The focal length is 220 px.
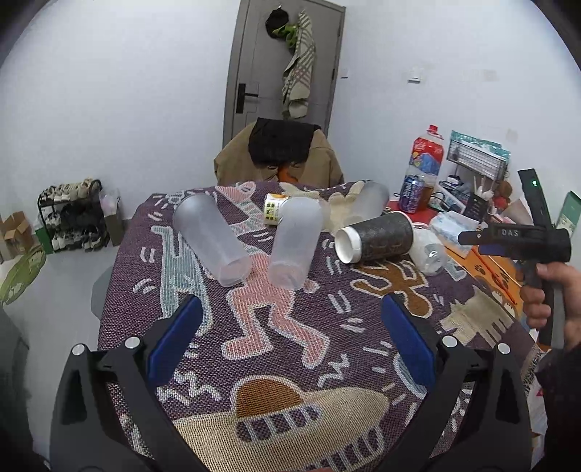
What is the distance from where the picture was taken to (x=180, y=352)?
82 mm

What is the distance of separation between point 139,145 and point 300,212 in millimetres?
1594

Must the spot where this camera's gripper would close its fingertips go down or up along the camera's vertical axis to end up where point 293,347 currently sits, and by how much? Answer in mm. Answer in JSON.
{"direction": "down", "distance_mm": 98}

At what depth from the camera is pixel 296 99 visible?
145.2 centimetres

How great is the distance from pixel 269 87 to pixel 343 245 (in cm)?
158.8

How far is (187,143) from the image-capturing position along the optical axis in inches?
57.71

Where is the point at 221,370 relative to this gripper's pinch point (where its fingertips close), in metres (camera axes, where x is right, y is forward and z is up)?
(-0.074, 0.068, -0.112)

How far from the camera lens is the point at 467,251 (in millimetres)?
445

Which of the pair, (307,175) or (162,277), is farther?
(307,175)

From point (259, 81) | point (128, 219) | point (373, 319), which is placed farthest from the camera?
point (128, 219)

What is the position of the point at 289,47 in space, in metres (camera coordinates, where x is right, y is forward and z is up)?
(-0.010, 1.286, 1.438)

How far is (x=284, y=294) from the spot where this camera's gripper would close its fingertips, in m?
0.188

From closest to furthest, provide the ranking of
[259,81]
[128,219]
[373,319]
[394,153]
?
[373,319] < [394,153] < [259,81] < [128,219]

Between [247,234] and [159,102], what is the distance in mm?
1484

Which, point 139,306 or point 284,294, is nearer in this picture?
point 139,306

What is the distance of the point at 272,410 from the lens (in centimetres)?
16.8

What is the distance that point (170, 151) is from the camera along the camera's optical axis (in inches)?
56.67

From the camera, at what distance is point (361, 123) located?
57.00 inches

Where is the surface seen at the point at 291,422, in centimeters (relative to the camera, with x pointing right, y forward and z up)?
(0.1, 15.9, -18.3)

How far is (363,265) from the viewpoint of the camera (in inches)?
15.33

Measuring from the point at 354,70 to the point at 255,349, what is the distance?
1883 mm

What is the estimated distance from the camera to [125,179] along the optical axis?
1365 mm

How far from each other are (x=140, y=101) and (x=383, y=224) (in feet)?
5.655

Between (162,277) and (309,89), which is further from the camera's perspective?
(309,89)

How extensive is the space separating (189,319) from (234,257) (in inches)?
7.65

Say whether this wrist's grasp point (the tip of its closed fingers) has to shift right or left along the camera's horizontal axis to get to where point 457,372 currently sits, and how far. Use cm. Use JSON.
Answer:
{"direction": "right", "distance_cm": 5.7}

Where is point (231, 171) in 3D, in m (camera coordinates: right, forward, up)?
(-0.284, 1.023, 0.298)
